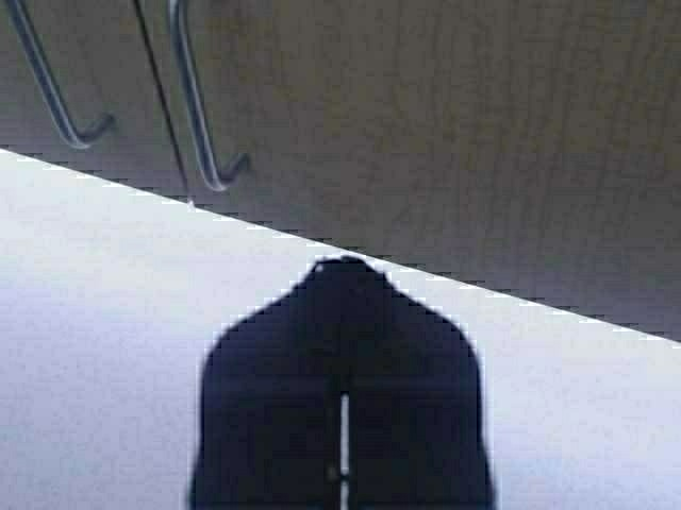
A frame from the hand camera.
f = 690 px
the spot at [144, 422] distance from viewpoint: 22.6 in.
more distant: the spot at [155, 215] or the spot at [20, 370]: The spot at [155, 215].
viewer distance to the spot at [28, 411]: 22.8 in.
the spot at [29, 394] distance from viewpoint: 23.2 in.
